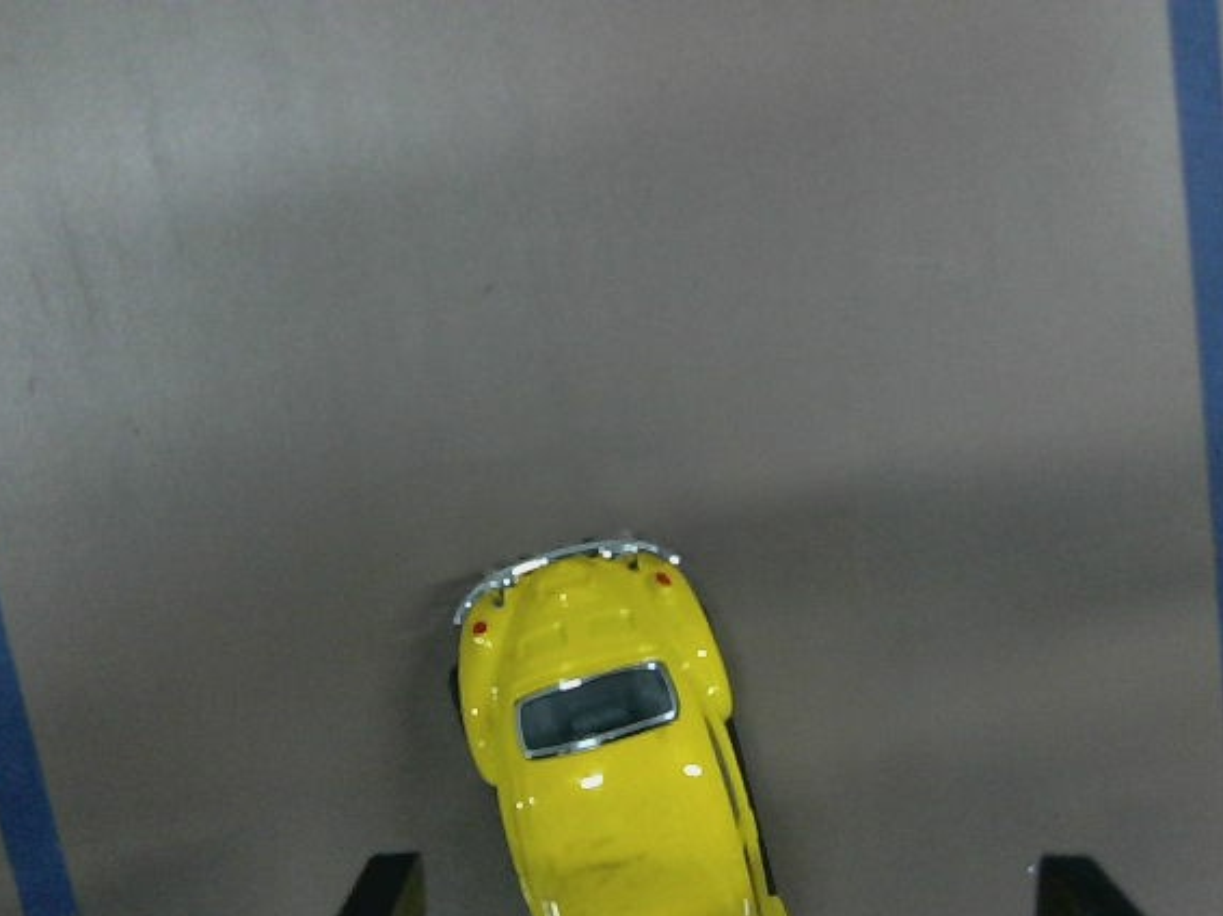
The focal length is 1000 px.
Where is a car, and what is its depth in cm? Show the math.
Position in the image: (590, 681)
Edges: (506, 839), (742, 776)
Size in pixels = sqrt((742 - 506)^2 + (839 - 776)^2) = 244 px
True size: about 4.1 cm
Distance = focal length * true size / size in pixels = 1000 * 4.1 / 244 = 16.8 cm
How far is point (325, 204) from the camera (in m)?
0.18
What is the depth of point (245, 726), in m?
0.19
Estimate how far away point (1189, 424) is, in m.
0.20
